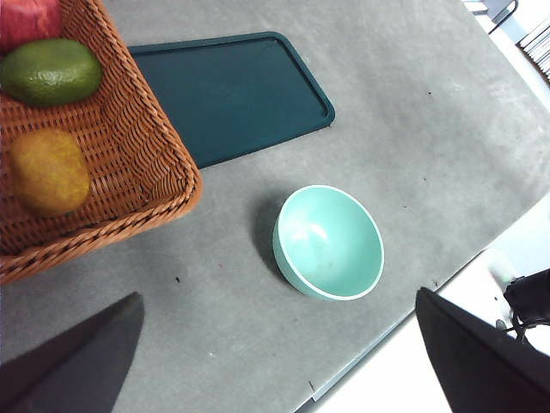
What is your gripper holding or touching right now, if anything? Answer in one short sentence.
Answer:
My gripper is not holding or touching anything.
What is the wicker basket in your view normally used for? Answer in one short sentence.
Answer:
It is normally used for holding or carrying things such as fruit.
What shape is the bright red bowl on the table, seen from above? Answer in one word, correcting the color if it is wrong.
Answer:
Mint
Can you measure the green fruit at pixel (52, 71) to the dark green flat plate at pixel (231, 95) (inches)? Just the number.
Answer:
7.9
